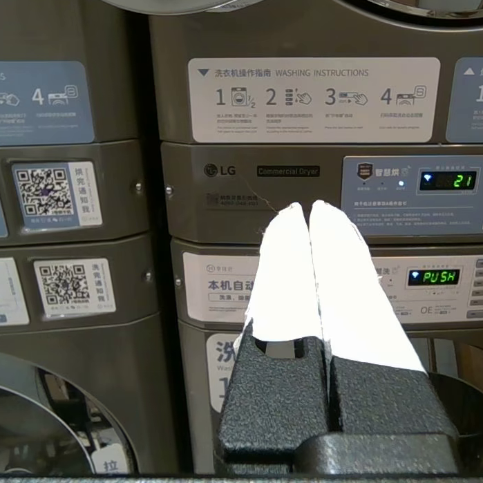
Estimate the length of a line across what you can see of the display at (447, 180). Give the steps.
Physical size: about 7.0 cm
Endpoints: (420, 181), (476, 180)
Size in pixels = sqrt((476 - 420)^2 + (181 - 180)^2) = 56 px
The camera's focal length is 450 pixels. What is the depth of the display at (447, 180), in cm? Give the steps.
Depth = focal length * physical size / size in pixels = 450 * 7.0 / 56 = 56.2 cm
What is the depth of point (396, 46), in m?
0.485
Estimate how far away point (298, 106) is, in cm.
50.9
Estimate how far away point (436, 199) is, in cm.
55.2
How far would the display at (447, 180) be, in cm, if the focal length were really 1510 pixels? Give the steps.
Depth = focal length * physical size / size in pixels = 1510 * 7.0 / 56 = 188.8 cm
